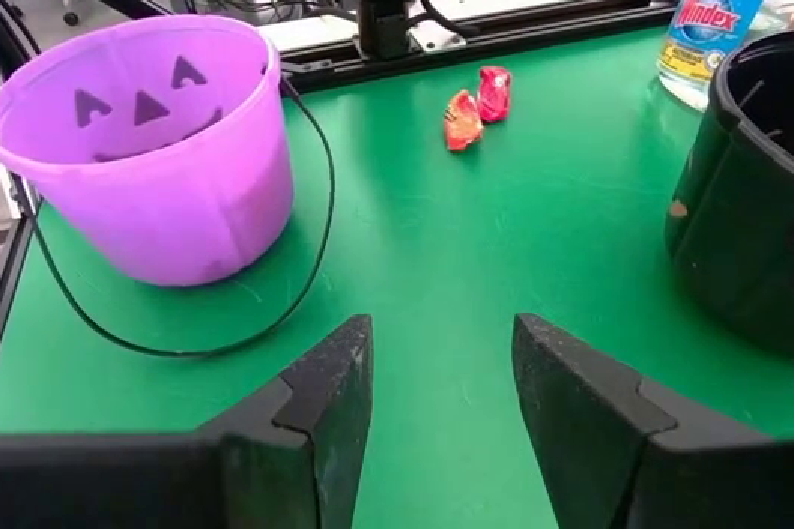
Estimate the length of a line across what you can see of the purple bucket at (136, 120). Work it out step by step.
True span ≈ 19.0 cm
Edges: (123, 25), (150, 281)
Apparent span = √((150 - 123)² + (281 - 25)²) = 257 px
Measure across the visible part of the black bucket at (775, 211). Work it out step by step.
True span ≈ 18.9 cm
Edges: (772, 36), (772, 347)
Apparent span = 347 - 36 = 311 px
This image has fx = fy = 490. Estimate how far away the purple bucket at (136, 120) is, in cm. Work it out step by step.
Distance from the camera = focal length · true span / apparent span = 490 · 19.0 / 257 = 36.2 cm
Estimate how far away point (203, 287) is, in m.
0.36
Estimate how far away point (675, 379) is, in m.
0.30
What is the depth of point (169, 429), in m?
0.29
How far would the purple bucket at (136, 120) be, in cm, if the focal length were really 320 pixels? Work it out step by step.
Distance from the camera = focal length · true span / apparent span = 320 · 19.0 / 257 = 23.7 cm
